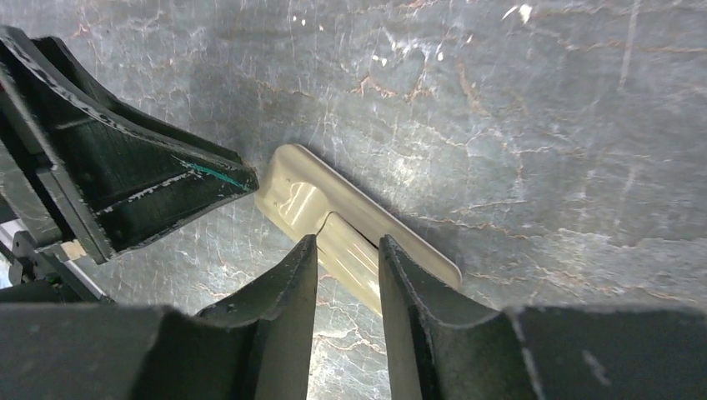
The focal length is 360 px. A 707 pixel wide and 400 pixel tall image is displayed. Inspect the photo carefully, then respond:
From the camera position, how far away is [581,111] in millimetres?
162

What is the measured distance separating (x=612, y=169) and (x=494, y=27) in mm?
86

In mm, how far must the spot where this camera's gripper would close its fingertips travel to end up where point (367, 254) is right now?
45

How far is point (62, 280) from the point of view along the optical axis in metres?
0.36

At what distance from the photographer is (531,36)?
168mm

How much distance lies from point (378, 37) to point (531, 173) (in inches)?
4.32

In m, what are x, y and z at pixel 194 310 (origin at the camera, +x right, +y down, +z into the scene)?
(-0.127, 0.089, 0.291)

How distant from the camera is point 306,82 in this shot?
224mm

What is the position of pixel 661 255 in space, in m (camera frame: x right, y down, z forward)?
(0.134, 0.024, 0.155)

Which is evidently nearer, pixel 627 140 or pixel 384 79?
pixel 627 140

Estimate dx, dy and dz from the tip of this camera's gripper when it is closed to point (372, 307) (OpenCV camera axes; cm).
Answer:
(1.3, 4.2, 4.9)

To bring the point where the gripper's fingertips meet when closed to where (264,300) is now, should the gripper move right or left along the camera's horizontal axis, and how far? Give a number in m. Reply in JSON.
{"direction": "left", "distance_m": 0.018}

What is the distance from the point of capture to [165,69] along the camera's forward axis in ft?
0.91

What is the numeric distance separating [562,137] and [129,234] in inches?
8.43

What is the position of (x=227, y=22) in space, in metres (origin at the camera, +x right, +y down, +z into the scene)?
(-0.086, -0.123, 0.247)

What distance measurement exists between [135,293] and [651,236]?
1.227 feet

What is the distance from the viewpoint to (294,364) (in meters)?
0.09

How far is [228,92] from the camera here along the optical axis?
0.25 metres

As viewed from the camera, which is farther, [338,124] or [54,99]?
[338,124]

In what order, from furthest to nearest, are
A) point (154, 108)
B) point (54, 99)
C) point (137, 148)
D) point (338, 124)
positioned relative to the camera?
point (154, 108)
point (338, 124)
point (137, 148)
point (54, 99)

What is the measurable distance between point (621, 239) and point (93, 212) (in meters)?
0.24

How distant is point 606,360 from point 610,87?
16.8cm

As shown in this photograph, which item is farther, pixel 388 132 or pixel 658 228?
pixel 388 132

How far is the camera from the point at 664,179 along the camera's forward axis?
0.498 feet

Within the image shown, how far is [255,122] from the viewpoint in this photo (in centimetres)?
24.4

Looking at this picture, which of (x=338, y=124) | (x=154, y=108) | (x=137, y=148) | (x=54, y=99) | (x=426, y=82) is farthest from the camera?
(x=154, y=108)

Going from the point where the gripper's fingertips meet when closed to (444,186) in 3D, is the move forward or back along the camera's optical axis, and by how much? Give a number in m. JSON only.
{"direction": "forward", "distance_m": 0.044}
